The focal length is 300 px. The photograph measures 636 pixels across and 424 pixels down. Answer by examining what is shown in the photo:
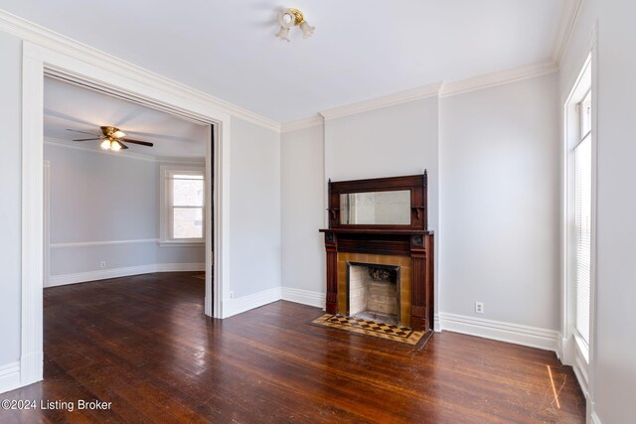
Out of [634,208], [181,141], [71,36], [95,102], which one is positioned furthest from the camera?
[181,141]

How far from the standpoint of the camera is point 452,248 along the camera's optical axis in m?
3.27

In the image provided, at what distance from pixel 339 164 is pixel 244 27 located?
6.76 feet

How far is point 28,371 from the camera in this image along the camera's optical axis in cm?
223

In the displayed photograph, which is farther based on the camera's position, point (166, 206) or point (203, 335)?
point (166, 206)

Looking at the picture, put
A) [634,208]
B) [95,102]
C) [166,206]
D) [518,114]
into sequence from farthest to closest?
[166,206]
[95,102]
[518,114]
[634,208]

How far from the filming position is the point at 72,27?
7.44 feet

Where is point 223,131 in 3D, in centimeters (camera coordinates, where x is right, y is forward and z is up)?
(-119, 377, 101)

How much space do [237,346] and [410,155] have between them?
2.76 meters

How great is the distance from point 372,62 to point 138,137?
449 centimetres

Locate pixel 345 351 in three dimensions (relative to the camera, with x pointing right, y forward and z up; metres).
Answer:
(0.26, 2.81, -1.30)

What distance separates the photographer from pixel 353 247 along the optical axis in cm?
378

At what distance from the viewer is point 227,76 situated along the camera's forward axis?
3.06 metres

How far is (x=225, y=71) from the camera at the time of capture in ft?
9.69

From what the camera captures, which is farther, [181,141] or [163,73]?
[181,141]

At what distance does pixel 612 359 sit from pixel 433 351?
157cm

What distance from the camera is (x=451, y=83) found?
10.6 feet

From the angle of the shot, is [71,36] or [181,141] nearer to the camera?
[71,36]

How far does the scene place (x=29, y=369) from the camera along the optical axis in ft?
7.32

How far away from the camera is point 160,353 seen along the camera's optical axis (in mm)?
2764

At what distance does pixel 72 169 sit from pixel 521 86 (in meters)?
7.14

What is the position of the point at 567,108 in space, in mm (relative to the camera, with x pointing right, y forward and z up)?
(2050, 2465, 848)

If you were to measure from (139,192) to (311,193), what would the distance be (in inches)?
174
